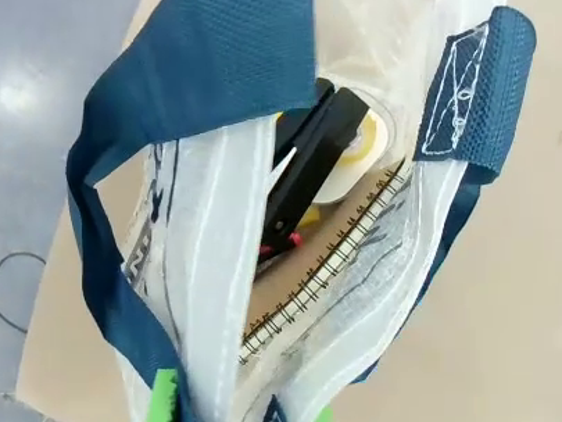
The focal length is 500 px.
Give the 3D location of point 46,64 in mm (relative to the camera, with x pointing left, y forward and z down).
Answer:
(665, 1299, -437)

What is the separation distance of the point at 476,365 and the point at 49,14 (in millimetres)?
1410

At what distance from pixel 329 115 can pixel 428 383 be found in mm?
261

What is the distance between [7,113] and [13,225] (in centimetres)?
33.4

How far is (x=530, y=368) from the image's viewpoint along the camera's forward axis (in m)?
0.441

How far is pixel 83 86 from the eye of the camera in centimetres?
130.9

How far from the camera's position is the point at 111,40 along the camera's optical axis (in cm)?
130.3

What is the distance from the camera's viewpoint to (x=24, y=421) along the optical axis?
4.512ft

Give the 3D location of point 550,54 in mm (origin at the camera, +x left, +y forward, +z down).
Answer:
(-248, 405, -149)

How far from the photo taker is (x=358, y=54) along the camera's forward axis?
37.8 cm

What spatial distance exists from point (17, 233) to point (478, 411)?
4.344 feet

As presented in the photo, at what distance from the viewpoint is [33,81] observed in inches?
51.23

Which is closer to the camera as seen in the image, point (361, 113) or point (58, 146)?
point (361, 113)

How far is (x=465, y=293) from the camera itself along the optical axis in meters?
0.424

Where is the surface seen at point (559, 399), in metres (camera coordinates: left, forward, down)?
(-0.300, 0.449, 0.190)

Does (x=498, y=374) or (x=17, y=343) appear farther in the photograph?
(x=17, y=343)

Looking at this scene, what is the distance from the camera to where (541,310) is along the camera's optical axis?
434mm

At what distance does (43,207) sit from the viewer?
1328 millimetres

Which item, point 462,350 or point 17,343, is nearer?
point 462,350

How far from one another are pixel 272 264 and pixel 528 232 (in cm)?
23.7

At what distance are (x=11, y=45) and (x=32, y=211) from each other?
508 millimetres
